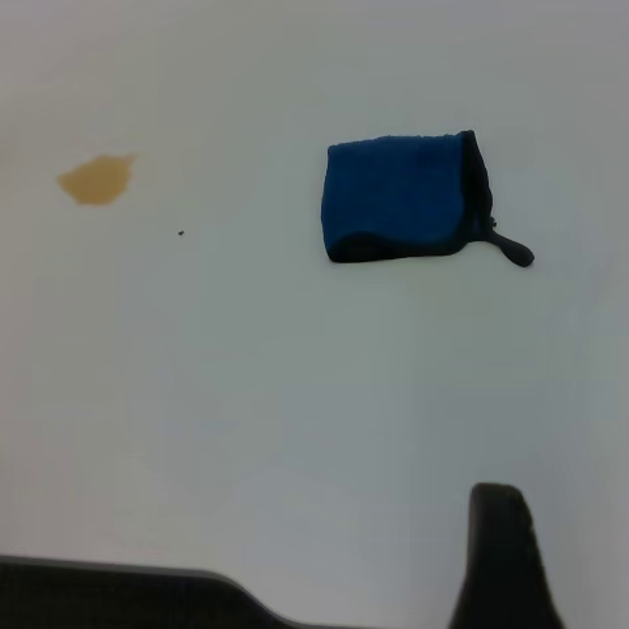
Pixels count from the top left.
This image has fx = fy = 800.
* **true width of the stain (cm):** 5.2
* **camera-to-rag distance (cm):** 59.2
